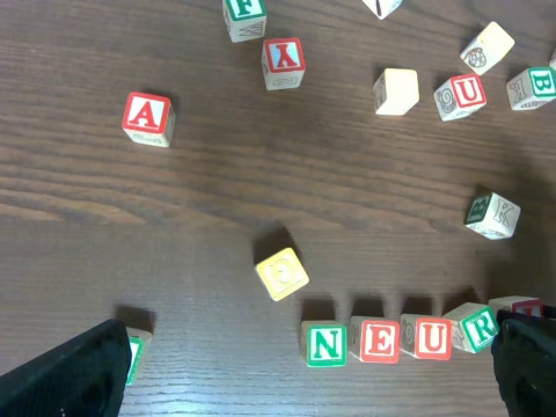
### The pale cube seen at (492, 44) stays where it is. Does the yellow-sided cube seen at (280, 271) need to be moved left or right to reach it?
1. left
2. right
2. right

### Against the pale cube seen at (492, 44), is the yellow-sided cube seen at (280, 271) down or up in the picture?
1. down
2. up
1. down

